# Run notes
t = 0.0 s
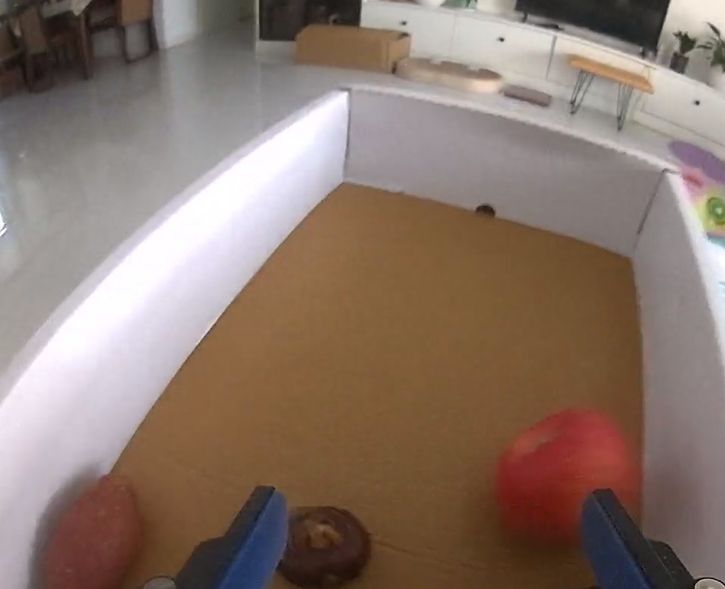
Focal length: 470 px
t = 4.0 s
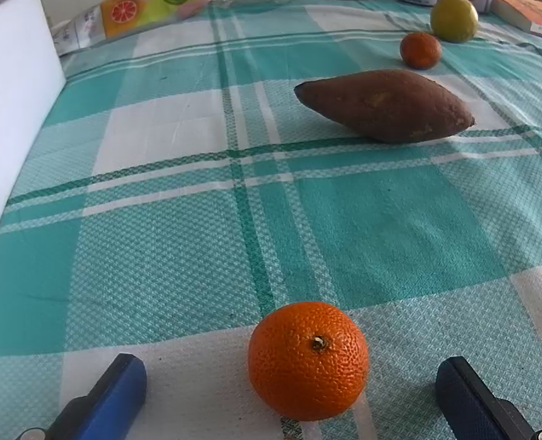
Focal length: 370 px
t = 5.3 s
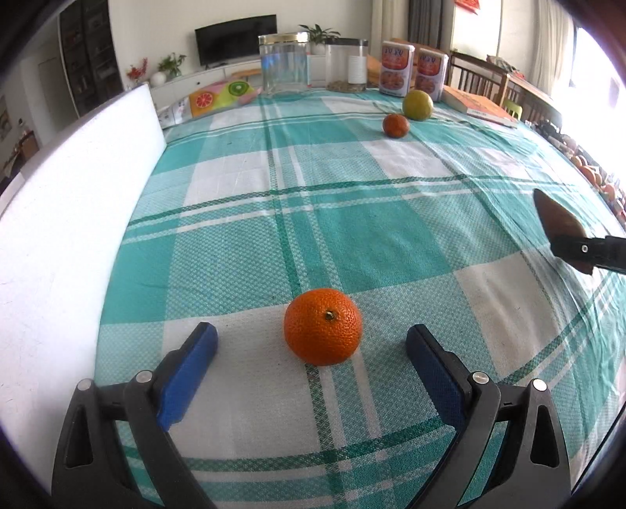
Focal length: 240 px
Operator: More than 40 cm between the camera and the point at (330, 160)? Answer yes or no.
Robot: No
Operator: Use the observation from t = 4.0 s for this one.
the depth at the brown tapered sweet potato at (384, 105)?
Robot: Around 17.0 cm
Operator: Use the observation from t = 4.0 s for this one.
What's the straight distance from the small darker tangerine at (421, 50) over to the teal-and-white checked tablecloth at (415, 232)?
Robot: Around 17.2 cm
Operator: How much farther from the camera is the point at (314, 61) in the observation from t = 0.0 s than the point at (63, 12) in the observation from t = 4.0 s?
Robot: 51.7 cm
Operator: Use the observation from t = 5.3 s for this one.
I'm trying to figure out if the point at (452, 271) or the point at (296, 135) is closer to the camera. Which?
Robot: The point at (452, 271)
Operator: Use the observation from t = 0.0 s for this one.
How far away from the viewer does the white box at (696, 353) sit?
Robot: Around 19.7 cm
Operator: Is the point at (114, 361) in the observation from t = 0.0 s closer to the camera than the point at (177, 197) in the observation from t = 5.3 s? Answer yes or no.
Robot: No
